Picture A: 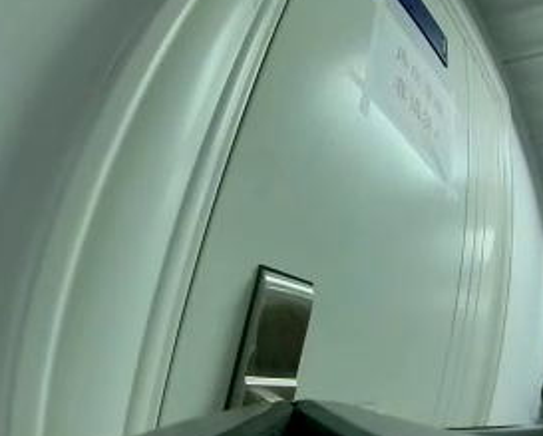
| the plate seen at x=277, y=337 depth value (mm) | 271 |
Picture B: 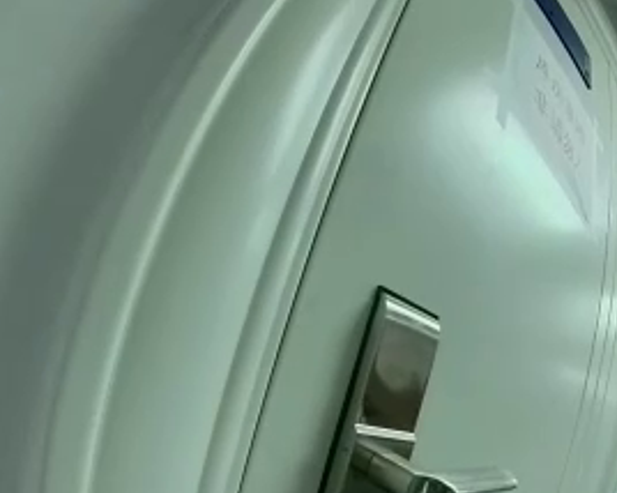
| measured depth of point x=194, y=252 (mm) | 175 |
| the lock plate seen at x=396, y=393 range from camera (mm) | 238 |
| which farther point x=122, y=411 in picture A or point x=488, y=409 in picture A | point x=488, y=409 in picture A |
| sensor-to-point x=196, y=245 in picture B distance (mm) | 176 |
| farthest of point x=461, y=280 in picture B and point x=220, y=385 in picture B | point x=461, y=280 in picture B |
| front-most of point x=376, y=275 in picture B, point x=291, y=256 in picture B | point x=291, y=256 in picture B |
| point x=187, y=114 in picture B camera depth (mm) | 173 |
